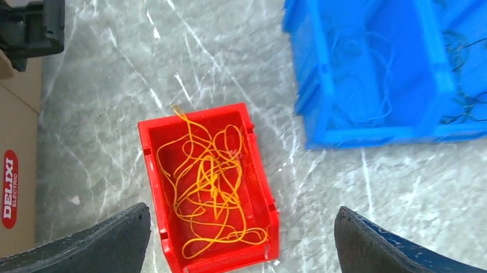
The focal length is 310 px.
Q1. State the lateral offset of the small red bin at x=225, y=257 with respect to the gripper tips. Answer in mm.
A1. left by 27 millimeters

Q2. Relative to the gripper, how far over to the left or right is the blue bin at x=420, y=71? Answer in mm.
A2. right by 209 millimeters

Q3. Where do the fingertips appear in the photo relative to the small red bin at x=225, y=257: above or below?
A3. above

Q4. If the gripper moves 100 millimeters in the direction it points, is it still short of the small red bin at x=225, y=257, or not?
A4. nope

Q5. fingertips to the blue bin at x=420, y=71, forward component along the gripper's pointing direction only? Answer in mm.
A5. 262 millimeters

